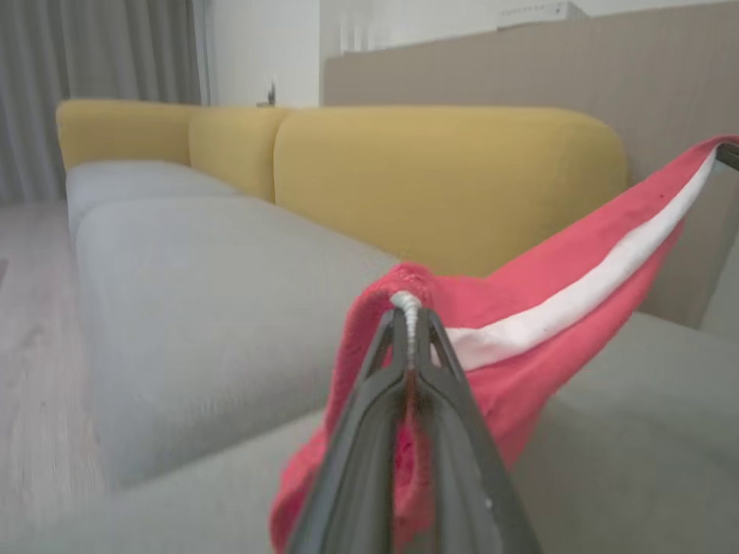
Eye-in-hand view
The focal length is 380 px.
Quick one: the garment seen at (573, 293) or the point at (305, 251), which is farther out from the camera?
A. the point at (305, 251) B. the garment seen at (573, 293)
A.
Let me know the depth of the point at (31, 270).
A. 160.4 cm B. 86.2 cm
A.
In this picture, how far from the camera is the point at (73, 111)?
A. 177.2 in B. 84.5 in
B.
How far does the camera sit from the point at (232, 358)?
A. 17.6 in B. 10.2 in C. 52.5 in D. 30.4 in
A.
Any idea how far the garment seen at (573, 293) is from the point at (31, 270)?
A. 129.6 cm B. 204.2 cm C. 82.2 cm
B.
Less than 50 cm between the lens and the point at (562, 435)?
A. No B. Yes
B.
